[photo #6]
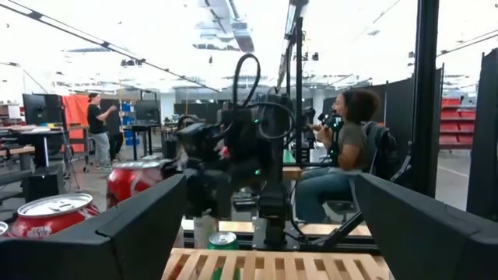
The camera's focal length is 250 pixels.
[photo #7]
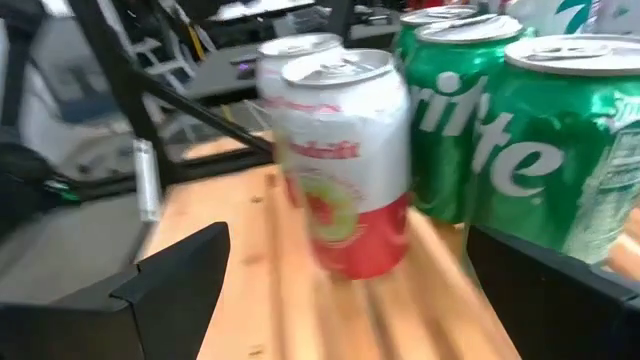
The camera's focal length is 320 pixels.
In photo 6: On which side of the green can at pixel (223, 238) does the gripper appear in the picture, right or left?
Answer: right
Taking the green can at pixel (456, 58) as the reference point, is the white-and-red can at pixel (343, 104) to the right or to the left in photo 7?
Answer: left
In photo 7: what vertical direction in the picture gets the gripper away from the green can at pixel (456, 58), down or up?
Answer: down
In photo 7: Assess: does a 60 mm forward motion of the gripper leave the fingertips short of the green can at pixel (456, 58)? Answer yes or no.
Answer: Yes.
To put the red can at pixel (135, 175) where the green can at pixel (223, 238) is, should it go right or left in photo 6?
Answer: right
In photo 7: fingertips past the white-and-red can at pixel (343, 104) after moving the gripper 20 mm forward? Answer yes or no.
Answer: No.
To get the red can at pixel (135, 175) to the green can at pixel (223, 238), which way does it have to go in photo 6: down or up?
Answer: down
